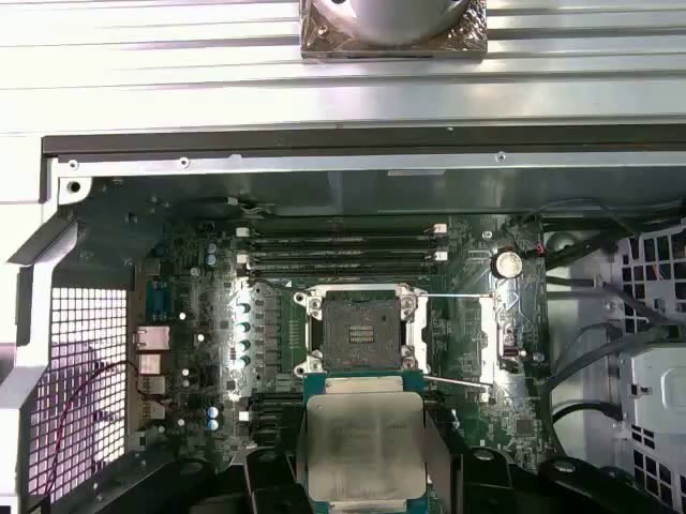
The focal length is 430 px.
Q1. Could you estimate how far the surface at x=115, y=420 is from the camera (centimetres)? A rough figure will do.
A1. In camera coordinates, the surface at x=115, y=420 has a depth of 28 centimetres.

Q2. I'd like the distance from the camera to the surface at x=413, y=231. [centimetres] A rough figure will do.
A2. From the lens, the surface at x=413, y=231 is about 33 centimetres away.

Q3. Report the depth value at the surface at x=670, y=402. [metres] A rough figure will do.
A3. Looking through the camera, the surface at x=670, y=402 is about 0.24 metres away.

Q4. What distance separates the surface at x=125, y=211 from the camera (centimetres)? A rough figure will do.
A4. Along the camera's viewing axis, the surface at x=125, y=211 is 24 centimetres out.

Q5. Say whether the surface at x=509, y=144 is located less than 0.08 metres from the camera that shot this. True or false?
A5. False.

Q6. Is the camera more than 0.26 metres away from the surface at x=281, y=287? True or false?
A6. True.

